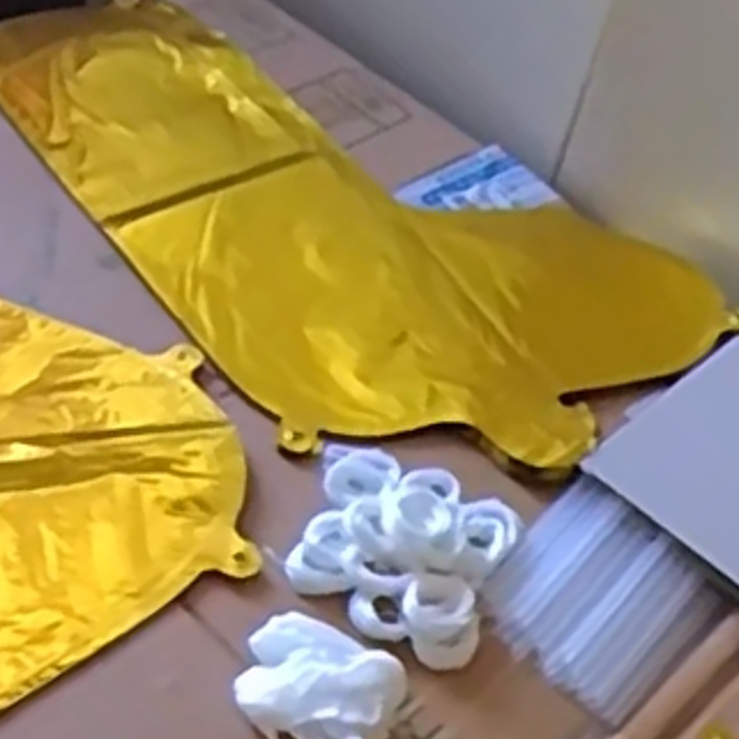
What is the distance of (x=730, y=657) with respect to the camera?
514mm

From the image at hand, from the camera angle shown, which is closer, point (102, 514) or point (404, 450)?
point (102, 514)

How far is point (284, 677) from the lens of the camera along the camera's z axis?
1.469 ft

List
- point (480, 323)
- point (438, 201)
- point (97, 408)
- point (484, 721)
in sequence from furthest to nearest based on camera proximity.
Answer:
point (438, 201), point (480, 323), point (97, 408), point (484, 721)

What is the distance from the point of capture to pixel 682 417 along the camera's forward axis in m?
0.589

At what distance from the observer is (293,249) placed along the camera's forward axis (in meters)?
0.632

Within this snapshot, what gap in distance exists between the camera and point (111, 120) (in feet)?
2.272

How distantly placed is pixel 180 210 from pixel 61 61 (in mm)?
157

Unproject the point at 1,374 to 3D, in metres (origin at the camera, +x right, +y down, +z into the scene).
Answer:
(-0.156, 0.002, 0.545)

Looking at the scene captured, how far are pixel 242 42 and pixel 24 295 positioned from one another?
0.248 meters

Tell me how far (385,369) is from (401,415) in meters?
0.027

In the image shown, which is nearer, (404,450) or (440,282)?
(404,450)

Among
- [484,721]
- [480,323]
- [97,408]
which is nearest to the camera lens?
[484,721]

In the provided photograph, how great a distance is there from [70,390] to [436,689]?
0.196 m

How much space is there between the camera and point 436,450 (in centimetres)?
55.7

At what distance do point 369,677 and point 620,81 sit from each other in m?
0.356

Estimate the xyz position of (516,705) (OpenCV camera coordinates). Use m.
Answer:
(0.054, 0.123, 0.484)

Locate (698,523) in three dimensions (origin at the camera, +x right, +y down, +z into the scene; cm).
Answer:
(13.5, 6.4, 54.9)

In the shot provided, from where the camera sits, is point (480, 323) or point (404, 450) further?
point (480, 323)

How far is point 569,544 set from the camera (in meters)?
0.532

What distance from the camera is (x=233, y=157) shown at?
675mm

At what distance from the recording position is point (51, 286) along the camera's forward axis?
0.602m

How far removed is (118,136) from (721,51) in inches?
11.93
